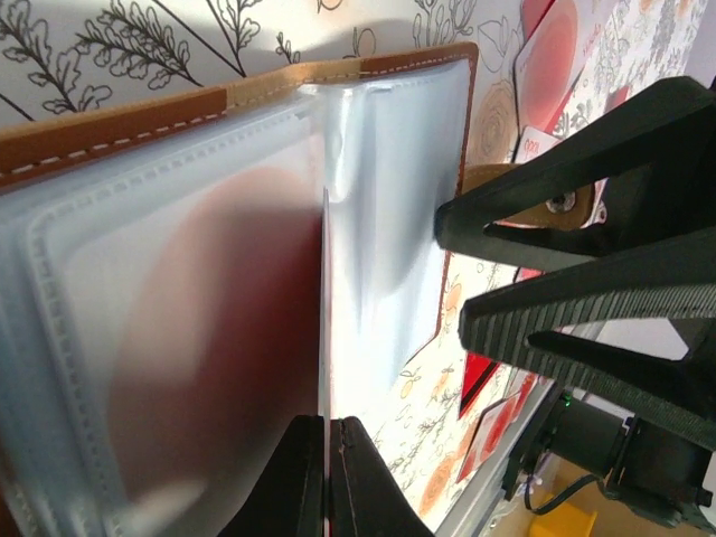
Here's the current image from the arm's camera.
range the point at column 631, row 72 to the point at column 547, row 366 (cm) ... 30
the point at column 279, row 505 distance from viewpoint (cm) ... 6
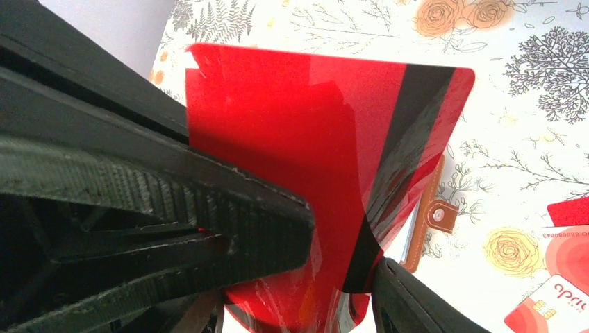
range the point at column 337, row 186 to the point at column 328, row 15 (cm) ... 34
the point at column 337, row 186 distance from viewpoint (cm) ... 6
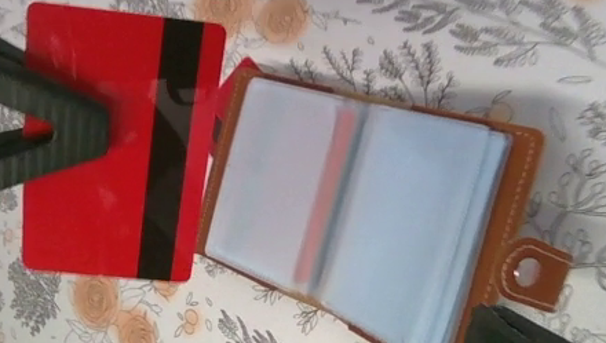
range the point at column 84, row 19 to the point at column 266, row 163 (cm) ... 16
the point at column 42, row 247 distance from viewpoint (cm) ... 17
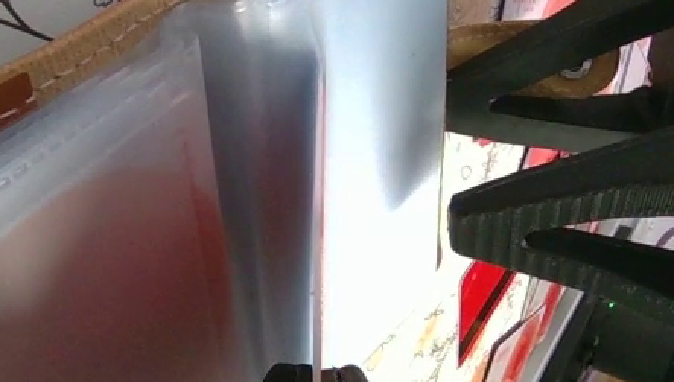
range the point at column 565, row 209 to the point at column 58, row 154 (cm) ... 9
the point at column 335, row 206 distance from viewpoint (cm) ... 12
